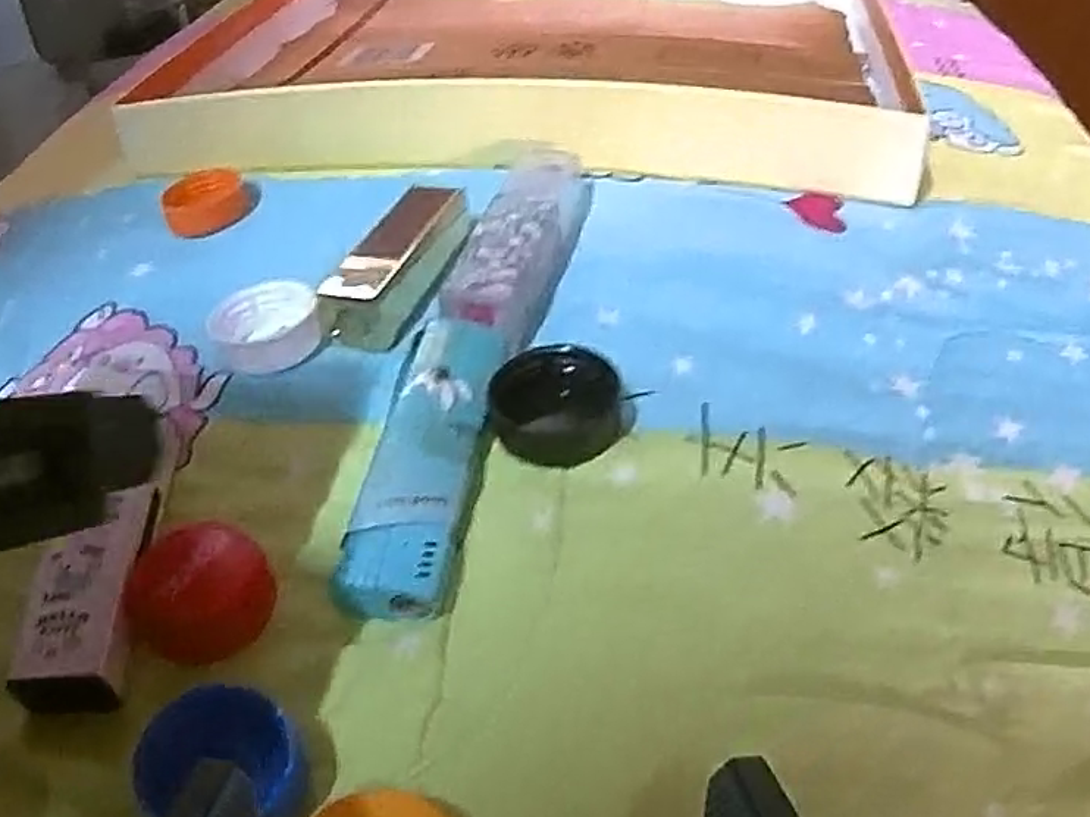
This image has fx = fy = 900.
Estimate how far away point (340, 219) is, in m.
0.282
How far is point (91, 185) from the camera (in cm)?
33.2
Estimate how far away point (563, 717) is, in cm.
16.1
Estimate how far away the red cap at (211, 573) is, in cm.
18.5
